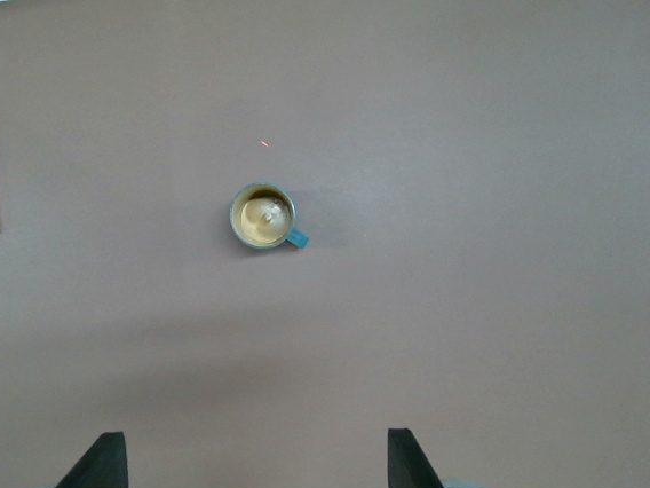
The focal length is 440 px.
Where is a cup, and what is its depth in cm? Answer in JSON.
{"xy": [262, 209], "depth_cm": 64.9}
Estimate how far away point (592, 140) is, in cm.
63.2
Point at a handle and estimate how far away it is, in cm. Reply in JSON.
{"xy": [298, 237], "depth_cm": 63.8}
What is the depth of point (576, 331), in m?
0.65
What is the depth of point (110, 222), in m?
0.66
